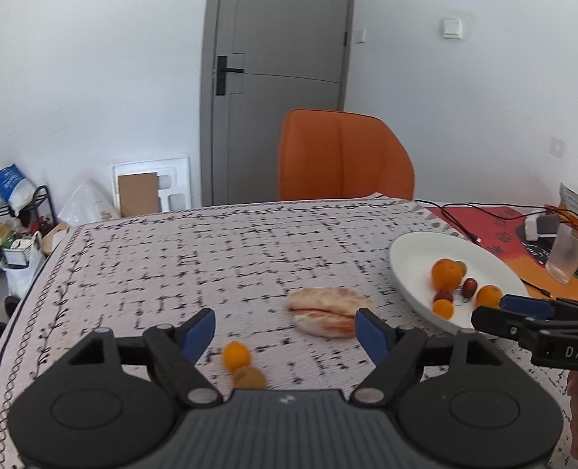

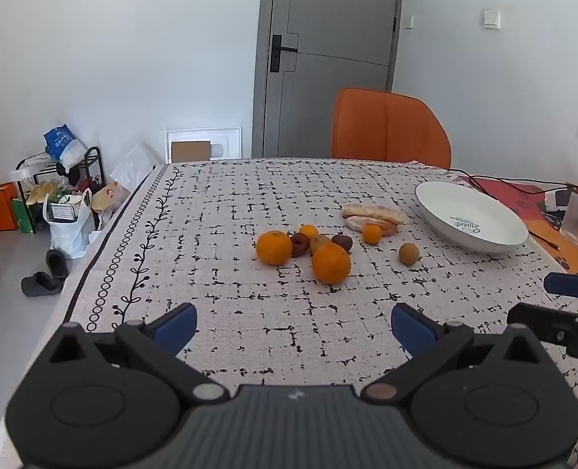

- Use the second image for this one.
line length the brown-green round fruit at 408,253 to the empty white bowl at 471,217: 22 cm
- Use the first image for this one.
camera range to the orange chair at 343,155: 83 cm
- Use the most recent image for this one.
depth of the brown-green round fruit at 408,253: 33 cm
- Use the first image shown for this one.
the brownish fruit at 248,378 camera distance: 19 cm
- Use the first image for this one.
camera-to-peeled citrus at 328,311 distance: 26 cm
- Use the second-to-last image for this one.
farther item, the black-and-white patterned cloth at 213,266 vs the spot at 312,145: The spot at 312,145
